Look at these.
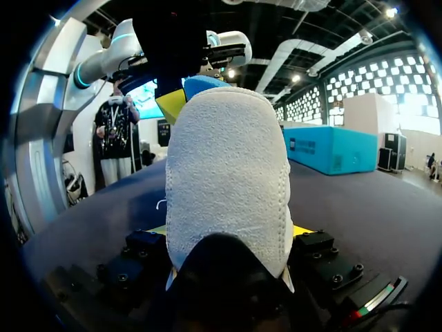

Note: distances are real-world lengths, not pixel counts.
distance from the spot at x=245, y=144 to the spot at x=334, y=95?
694 cm.

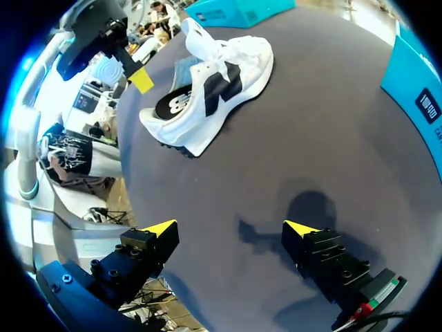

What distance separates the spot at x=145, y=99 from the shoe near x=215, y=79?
43 cm.

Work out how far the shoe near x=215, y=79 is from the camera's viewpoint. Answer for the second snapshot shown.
18 cm.

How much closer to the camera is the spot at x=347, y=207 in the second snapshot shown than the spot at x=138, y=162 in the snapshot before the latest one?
235 cm.

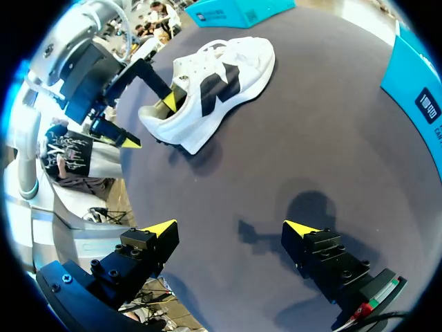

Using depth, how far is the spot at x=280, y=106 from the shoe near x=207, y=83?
12 cm.

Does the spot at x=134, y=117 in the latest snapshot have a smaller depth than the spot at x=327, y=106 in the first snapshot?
Yes.

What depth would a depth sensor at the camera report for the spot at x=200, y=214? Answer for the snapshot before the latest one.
24 cm.

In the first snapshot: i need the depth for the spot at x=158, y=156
367 cm.

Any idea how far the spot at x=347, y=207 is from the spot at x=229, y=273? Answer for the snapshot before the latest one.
21 cm.

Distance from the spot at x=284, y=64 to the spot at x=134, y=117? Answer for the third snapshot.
53 cm.

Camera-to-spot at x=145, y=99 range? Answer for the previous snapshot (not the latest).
44 cm.

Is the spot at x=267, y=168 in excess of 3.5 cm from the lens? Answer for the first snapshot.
Yes.

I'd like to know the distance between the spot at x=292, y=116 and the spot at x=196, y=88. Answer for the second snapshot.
15 cm.

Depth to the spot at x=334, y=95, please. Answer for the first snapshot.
441 cm.

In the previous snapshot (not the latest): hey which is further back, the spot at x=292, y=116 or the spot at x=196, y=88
The spot at x=292, y=116.

